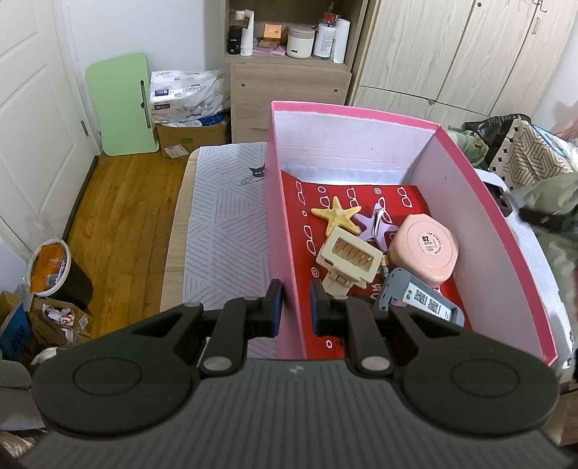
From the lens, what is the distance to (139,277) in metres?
0.925

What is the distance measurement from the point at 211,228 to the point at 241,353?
22.1 centimetres

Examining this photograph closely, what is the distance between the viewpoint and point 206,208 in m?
0.283

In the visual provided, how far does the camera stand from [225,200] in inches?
11.50

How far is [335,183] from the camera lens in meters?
0.323

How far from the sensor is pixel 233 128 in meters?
1.043

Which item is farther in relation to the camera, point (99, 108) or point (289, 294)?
point (99, 108)

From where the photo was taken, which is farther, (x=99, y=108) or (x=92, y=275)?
(x=99, y=108)

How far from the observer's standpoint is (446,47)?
74.6cm

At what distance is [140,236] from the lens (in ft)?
3.373

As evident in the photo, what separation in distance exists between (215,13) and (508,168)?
1342mm

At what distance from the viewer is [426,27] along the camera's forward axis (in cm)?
69.0

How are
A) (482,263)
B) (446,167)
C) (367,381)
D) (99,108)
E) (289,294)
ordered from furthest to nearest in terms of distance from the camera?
1. (99,108)
2. (446,167)
3. (482,263)
4. (289,294)
5. (367,381)

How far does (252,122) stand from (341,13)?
60.4 centimetres

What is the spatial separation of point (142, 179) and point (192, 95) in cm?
52.0

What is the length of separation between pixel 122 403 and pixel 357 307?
0.077 meters

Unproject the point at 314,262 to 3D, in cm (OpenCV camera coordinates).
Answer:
(1.7, 3.3, 23.9)

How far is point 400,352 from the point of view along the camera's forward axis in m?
0.072

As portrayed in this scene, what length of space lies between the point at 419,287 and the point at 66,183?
1462 millimetres

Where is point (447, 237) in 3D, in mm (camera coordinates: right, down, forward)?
(166, 14, 262)

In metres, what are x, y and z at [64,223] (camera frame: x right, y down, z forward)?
(-1.104, -0.008, 0.944)

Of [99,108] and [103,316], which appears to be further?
[99,108]

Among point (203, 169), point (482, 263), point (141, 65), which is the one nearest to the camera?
point (482, 263)
